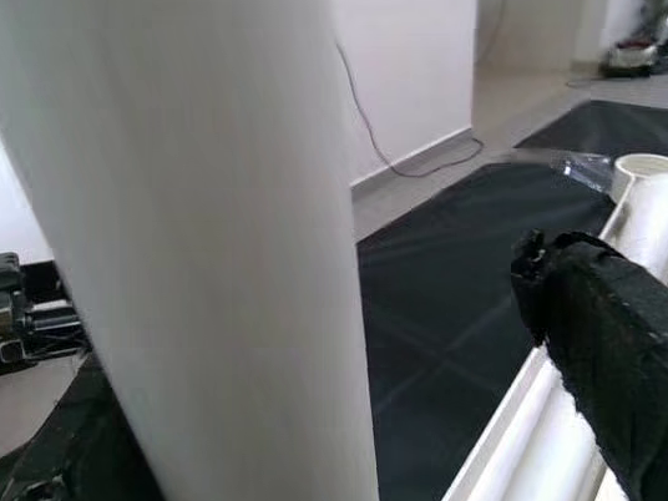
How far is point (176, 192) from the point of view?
4.6 centimetres

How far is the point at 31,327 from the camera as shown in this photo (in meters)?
0.24

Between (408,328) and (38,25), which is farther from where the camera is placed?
(408,328)

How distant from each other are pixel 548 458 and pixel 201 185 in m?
0.25

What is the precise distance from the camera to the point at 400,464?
0.28 meters

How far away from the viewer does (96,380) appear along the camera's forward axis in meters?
0.07

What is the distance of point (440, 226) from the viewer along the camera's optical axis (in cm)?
48.7

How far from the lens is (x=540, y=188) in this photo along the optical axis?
1.742 ft

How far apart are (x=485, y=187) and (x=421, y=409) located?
304 mm

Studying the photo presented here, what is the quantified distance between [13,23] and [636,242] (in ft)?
1.35

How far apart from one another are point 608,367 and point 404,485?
0.22 metres

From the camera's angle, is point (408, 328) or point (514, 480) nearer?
point (514, 480)

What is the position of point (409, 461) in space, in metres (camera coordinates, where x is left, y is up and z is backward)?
(-0.041, -0.115, -0.281)

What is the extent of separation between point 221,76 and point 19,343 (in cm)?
24.5

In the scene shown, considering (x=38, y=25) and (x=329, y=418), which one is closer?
(x=38, y=25)

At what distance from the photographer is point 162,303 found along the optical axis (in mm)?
51

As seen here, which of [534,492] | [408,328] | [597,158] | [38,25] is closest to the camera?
[38,25]

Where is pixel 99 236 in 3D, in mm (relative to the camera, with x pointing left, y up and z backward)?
(23, 1, -49)

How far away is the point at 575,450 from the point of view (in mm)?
248

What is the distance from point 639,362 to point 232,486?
53mm

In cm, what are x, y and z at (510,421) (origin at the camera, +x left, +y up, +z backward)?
(-8.9, -8.7, -26.2)

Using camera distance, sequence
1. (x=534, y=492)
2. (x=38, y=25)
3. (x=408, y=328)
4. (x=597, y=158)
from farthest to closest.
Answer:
1. (x=597, y=158)
2. (x=408, y=328)
3. (x=534, y=492)
4. (x=38, y=25)

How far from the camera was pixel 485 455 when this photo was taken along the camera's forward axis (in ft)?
0.81
